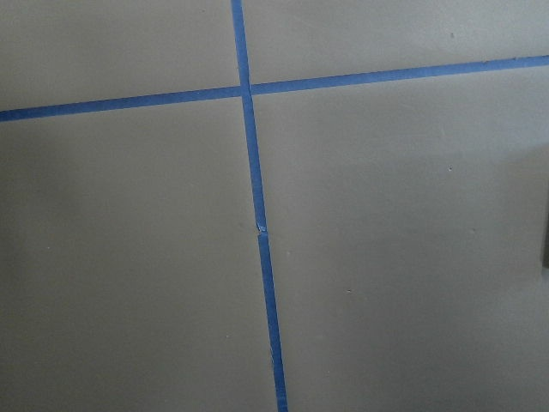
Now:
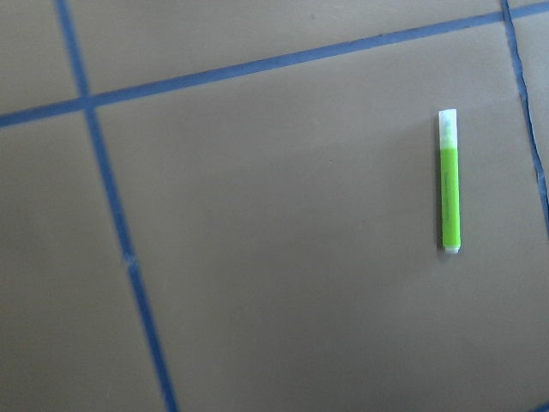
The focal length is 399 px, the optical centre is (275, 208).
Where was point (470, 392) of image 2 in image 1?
out of view
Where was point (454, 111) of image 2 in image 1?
out of view
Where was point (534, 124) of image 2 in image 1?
out of view
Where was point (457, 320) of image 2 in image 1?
out of view
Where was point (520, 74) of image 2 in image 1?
out of view
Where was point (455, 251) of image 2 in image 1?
out of view
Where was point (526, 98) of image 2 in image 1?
out of view
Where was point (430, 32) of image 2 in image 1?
out of view
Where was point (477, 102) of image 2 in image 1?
out of view
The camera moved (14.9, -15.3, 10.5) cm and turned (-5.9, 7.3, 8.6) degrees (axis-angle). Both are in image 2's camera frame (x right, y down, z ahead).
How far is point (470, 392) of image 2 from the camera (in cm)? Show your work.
In image 1: out of view, so can't triangulate
Depth by eye ≈ 35.7 cm
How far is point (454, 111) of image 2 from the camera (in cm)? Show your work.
In image 1: out of view, so can't triangulate
Depth by eye ≈ 33.0 cm
